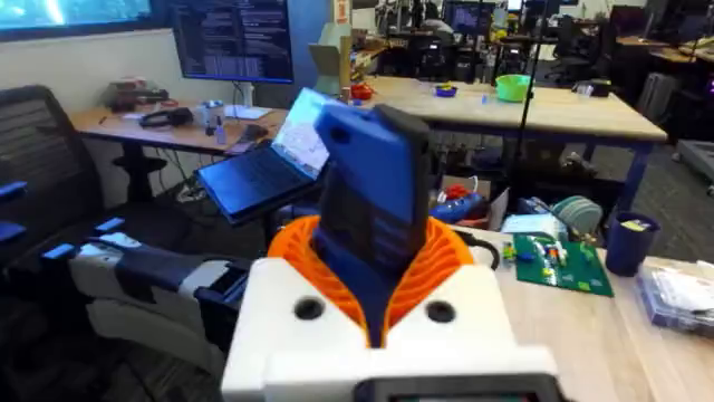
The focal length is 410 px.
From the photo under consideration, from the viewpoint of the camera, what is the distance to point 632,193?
7.177 feet

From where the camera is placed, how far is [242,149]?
5.304 ft

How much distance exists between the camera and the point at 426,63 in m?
3.026

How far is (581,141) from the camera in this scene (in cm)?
223.1

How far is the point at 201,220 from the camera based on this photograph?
268.7 centimetres

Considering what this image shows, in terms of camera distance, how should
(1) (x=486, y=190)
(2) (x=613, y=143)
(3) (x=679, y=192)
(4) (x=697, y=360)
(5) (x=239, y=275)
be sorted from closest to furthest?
1. (5) (x=239, y=275)
2. (4) (x=697, y=360)
3. (1) (x=486, y=190)
4. (2) (x=613, y=143)
5. (3) (x=679, y=192)

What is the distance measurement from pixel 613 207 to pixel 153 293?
2.425m

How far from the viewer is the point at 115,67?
7.667 feet

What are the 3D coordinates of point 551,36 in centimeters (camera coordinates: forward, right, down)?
(614.4, 286.0, -239.7)

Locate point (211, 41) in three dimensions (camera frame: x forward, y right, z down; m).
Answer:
(1.962, -0.723, -0.738)

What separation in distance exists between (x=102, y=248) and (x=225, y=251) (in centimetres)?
202.2

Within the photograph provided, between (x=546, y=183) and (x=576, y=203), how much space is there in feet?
4.666

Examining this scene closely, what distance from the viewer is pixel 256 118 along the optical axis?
6.496 ft

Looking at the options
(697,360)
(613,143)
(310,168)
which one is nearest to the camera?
(697,360)

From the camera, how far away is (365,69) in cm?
299.6

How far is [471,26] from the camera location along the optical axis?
5235mm

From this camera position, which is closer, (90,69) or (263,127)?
(263,127)

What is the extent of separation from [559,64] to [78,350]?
21.051 ft

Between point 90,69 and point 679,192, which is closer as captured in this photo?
point 90,69

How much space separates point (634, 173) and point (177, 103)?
2.507 m

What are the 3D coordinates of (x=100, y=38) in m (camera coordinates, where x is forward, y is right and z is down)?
(2.246, -1.437, -0.865)

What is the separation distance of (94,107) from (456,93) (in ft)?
7.292
